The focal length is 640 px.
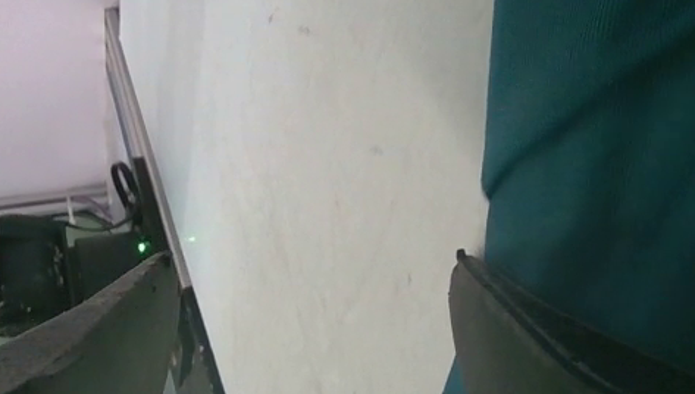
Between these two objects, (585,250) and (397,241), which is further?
(397,241)

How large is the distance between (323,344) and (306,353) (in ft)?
0.071

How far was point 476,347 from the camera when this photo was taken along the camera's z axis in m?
0.126

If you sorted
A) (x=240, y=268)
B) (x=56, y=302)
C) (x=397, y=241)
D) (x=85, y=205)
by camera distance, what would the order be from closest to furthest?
(x=397, y=241), (x=240, y=268), (x=56, y=302), (x=85, y=205)

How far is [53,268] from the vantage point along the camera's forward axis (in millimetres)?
470

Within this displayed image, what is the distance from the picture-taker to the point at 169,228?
484 millimetres

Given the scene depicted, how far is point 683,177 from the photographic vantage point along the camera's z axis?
10.1 centimetres

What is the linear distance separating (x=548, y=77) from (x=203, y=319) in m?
0.347

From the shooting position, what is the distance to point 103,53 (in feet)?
2.340

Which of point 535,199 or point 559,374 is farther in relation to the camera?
point 535,199

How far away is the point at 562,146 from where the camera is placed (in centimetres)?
12.0

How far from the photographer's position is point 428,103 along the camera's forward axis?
0.524ft

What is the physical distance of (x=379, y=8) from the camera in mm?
175

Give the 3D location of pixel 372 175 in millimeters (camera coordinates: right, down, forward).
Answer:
(7, -6, 190)

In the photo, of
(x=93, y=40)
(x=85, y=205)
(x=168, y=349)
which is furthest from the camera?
(x=85, y=205)

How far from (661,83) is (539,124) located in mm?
24

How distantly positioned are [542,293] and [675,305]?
0.028 metres

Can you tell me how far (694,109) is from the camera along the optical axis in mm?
98

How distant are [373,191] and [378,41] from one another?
0.144 feet

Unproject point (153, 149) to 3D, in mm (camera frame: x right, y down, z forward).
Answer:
(-162, -40, 520)

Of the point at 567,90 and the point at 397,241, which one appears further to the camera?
the point at 397,241

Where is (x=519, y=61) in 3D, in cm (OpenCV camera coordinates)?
(3.3, -2.6, 12.5)

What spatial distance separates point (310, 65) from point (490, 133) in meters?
0.100
